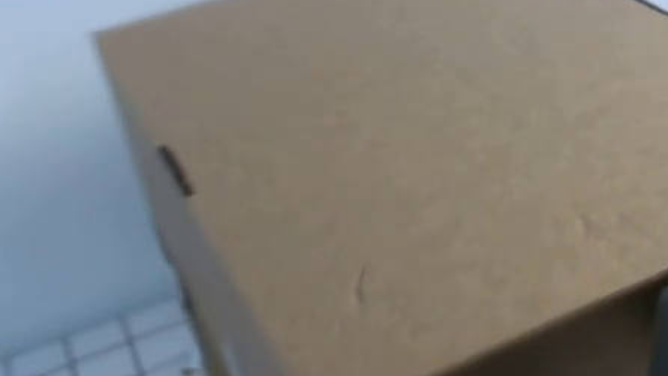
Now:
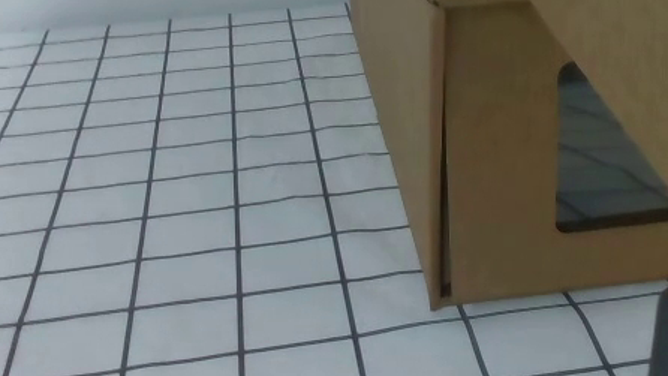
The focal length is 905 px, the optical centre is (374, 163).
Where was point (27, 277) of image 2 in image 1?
out of view
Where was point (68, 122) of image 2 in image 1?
out of view
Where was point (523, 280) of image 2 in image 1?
out of view
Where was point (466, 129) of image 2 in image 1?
out of view
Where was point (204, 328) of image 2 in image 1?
out of view
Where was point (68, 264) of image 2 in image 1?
out of view
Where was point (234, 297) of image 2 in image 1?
out of view
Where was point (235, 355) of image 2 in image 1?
out of view
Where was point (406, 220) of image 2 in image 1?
out of view
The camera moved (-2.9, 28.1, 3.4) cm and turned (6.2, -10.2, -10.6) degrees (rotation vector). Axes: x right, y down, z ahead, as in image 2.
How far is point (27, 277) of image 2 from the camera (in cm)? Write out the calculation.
In image 1: out of view, so can't triangulate
Depth ≈ 38.7 cm
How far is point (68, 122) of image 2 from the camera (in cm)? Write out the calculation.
In image 1: out of view, so can't triangulate
Depth ≈ 51.5 cm
